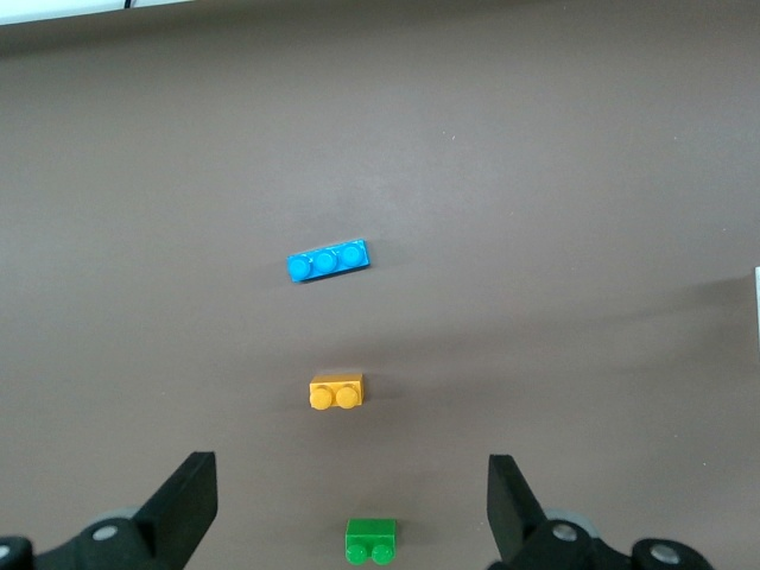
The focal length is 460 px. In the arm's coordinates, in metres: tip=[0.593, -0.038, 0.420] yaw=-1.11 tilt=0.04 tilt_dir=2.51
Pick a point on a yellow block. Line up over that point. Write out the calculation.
Yellow block: at (330, 391)
Spot straight below the gripper: (388, 302)
Offset right in the picture ≈ -0.070 m
Offset up in the picture ≈ -0.100 m
Picture right, in the arm's axes = (cos(yaw), sin(yaw)) = (cos(-1.11), sin(-1.11)) = (0.445, -0.896)
Picture up, in the arm's axes = (-sin(yaw), cos(yaw)) = (0.896, 0.445)
Move = offset right * picture right + offset up * picture up = -0.070 * (0.445, -0.896) + (-0.100) * (0.896, 0.445) = (-0.121, 0.018) m
Target = tip + move = (0.593, -0.038) + (-0.121, 0.018) = (0.472, -0.020) m
Distance to move = sqrt((-0.121)^2 + 0.018^2) = 0.122 m
Lined up before the move (within 0.02 m)? 0.122 >= 0.02, so no
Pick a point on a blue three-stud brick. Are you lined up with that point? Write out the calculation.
Blue three-stud brick: at (339, 258)
Spot straight below the gripper: (388, 302)
Offset right in the picture ≈ -0.055 m
Offset up in the picture ≈ 0.060 m
Picture right, in the arm's axes = (cos(yaw), sin(yaw)) = (cos(-1.11), sin(-1.11)) = (0.445, -0.896)
Picture up, in the arm's axes = (-sin(yaw), cos(yaw)) = (0.896, 0.445)
Move = offset right * picture right + offset up * picture up = -0.055 * (0.445, -0.896) + 0.060 * (0.896, 0.445) = (0.029, 0.076) m
Target = tip + move = (0.593, -0.038) + (0.029, 0.076) = (0.622, 0.038) m
Distance to move = sqrt(0.029^2 + 0.076^2) = 0.081 m
Lined up (within 0.02 m)? 0.081 >= 0.02, so no
